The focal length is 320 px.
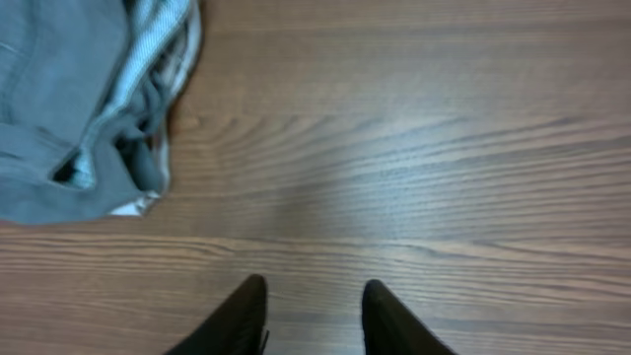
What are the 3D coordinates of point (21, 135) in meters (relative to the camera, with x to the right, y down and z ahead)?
(-0.265, -0.038, 0.284)

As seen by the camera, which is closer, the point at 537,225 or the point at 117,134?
the point at 117,134

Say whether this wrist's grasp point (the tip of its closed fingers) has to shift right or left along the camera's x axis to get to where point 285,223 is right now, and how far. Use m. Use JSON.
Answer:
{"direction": "left", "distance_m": 0.030}

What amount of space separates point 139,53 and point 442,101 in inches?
10.71

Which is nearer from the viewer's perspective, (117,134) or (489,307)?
(117,134)

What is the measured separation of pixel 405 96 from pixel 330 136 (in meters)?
0.083

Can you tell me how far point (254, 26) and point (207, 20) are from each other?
0.168 feet

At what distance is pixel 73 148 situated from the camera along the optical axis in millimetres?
250

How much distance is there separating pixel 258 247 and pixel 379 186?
5.17 inches

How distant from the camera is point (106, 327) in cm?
32.2

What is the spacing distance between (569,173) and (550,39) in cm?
12.9

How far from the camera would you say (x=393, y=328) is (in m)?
0.063

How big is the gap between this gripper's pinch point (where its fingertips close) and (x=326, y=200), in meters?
0.218

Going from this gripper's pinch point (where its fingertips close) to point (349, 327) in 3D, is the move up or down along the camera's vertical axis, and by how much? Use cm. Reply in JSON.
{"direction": "down", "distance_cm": 10.9}

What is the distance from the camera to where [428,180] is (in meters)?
0.306

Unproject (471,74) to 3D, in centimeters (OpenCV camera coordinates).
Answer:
(15.0, -10.1, 30.8)

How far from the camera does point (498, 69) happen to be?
0.306 m

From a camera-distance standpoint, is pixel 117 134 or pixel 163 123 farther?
pixel 163 123

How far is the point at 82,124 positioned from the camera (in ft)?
0.819

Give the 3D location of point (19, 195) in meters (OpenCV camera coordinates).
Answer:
(-0.270, 0.016, 0.288)

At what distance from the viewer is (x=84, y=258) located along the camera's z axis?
12.91 inches

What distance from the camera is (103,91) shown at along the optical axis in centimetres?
24.9

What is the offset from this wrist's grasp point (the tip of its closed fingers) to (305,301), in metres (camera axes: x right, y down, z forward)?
(-0.010, 0.085, 0.214)

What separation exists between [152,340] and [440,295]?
0.939ft

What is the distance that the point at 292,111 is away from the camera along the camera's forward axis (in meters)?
0.320
